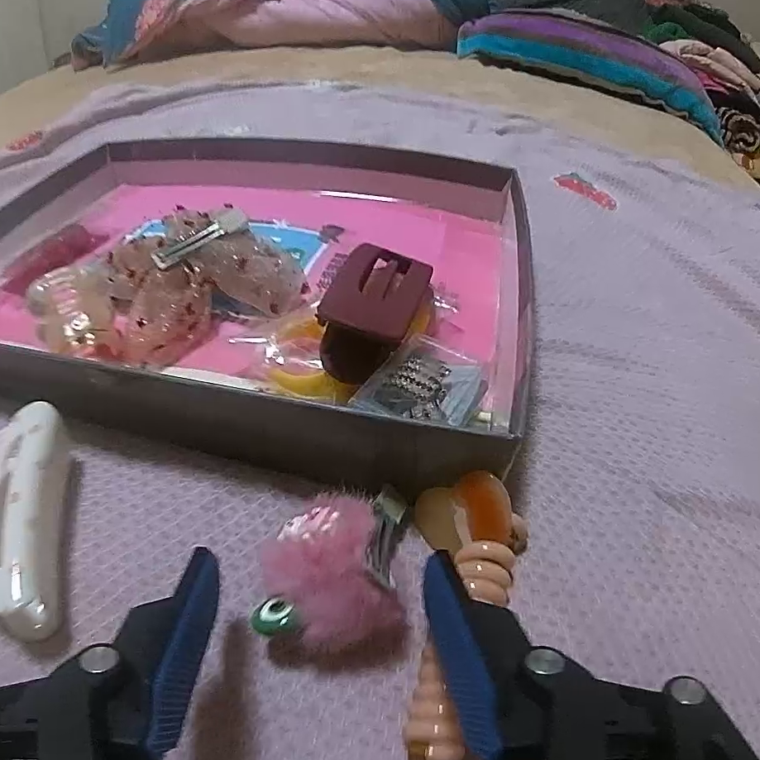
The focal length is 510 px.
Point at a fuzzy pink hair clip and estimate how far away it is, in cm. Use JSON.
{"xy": [327, 563], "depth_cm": 11.6}
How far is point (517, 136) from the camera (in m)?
0.417
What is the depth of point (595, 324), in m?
0.215
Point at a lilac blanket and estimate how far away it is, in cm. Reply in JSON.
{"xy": [750, 458], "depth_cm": 16.0}
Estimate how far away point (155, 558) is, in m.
0.147
